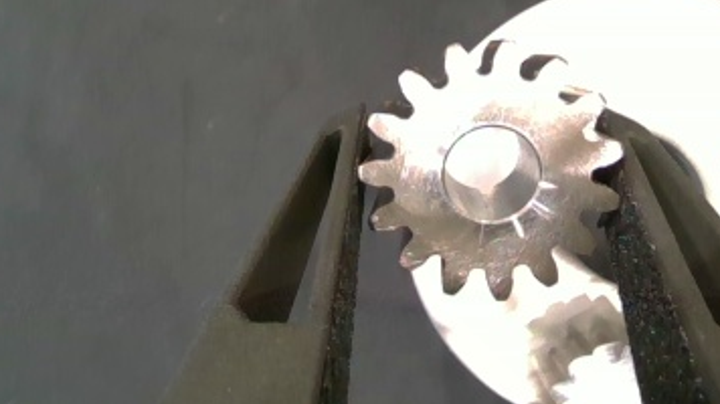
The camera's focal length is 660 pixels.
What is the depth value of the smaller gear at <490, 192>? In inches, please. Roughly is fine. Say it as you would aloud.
Four inches
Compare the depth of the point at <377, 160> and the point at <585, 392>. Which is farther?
The point at <585, 392>
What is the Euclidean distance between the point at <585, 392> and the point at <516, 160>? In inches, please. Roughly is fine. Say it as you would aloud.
Four inches
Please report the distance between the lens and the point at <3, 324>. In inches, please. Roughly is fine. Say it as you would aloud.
Nine inches
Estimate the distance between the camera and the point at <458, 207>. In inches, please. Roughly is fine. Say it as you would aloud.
Four inches
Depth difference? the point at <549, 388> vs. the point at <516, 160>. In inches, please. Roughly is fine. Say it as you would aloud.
Four inches
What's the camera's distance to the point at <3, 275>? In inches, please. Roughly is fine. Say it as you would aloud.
Nine inches
